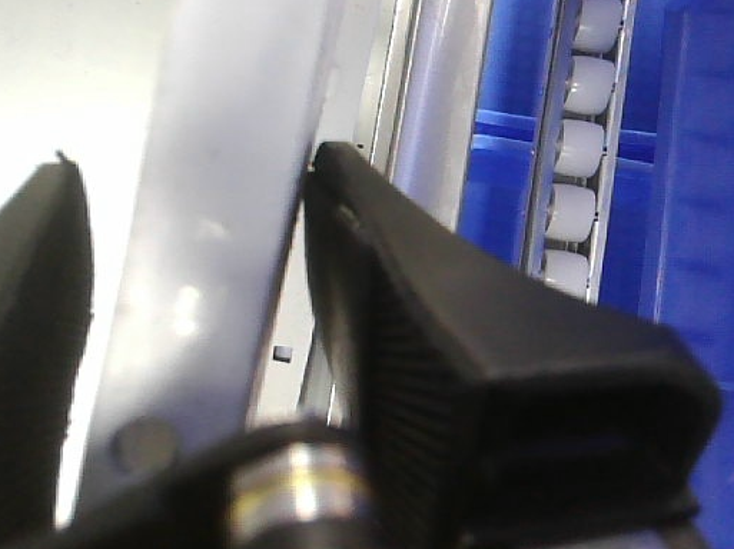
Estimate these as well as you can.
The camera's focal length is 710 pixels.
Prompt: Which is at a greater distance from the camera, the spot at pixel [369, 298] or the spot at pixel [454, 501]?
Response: the spot at pixel [369, 298]

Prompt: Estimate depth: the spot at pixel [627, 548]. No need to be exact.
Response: 62 mm

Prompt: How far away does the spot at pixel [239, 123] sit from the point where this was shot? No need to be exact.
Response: 99 mm

